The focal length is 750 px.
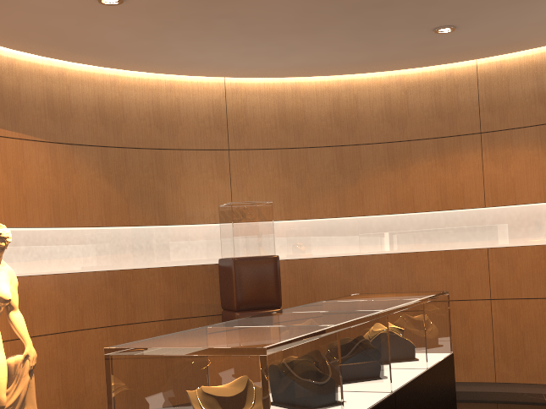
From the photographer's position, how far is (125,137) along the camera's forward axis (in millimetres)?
7171

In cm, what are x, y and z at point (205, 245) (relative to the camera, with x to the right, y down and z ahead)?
(-68, 41, 750)

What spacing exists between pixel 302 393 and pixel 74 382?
462cm

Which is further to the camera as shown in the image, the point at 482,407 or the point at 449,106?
the point at 449,106

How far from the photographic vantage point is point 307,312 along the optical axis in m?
3.47

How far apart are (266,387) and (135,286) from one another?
16.6 ft

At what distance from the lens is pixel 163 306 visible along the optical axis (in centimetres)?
723

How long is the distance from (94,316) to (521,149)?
4345 millimetres

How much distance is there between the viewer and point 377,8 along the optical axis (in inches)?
226

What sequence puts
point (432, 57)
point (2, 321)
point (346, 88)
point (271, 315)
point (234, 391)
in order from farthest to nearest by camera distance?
point (346, 88)
point (432, 57)
point (2, 321)
point (271, 315)
point (234, 391)

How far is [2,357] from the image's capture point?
17.0ft

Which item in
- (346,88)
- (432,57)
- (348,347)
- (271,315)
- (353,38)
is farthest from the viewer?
(346,88)

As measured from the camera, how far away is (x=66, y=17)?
18.2 feet

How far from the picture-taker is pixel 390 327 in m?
3.35

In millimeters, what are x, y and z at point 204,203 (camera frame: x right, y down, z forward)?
(-684, -10, 7531)

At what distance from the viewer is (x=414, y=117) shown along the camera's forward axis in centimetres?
776

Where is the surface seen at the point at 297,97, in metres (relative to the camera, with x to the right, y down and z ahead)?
(0.26, -1.11, 7.87)

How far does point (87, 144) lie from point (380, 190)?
2.96m

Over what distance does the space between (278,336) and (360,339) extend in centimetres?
59

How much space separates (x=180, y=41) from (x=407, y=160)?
108 inches

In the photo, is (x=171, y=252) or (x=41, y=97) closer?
(x=41, y=97)

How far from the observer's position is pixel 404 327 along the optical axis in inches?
140
